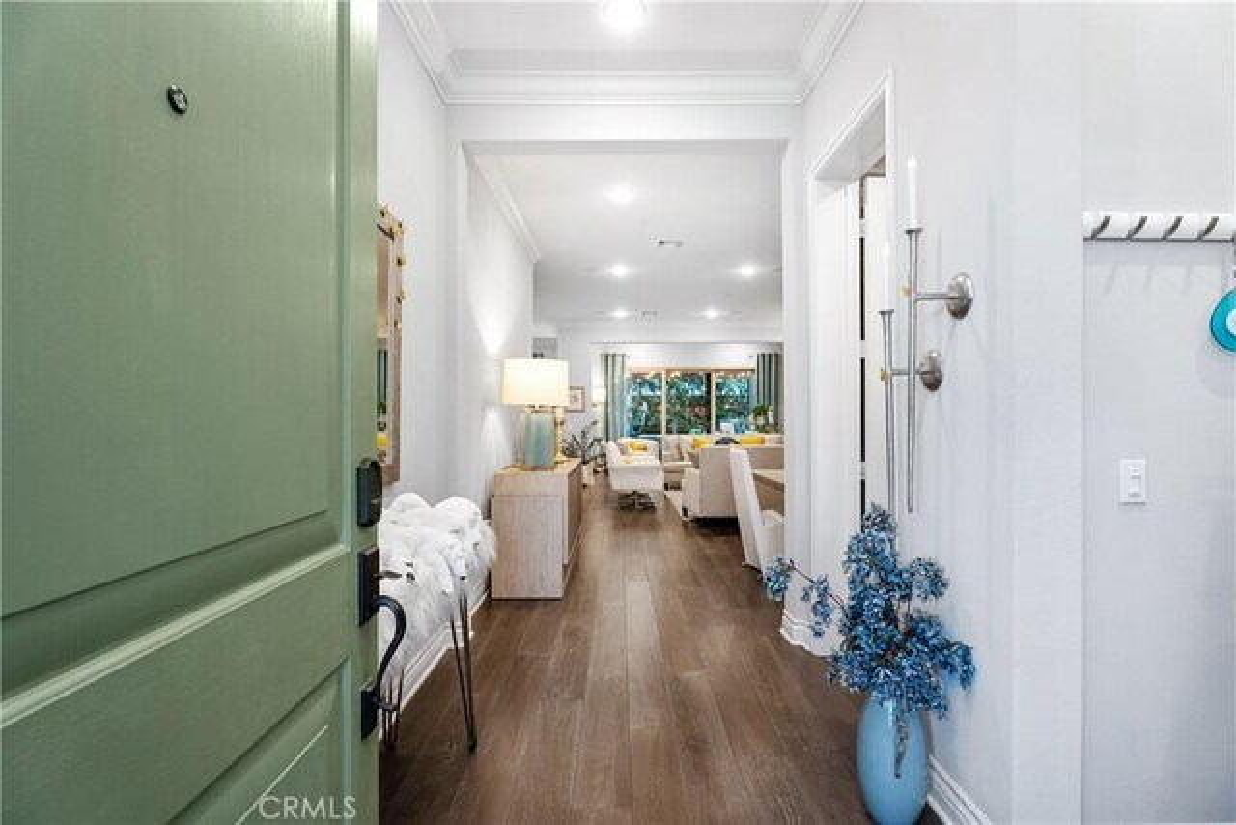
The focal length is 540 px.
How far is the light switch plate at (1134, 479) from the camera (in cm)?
138.0
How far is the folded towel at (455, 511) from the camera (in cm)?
194.2
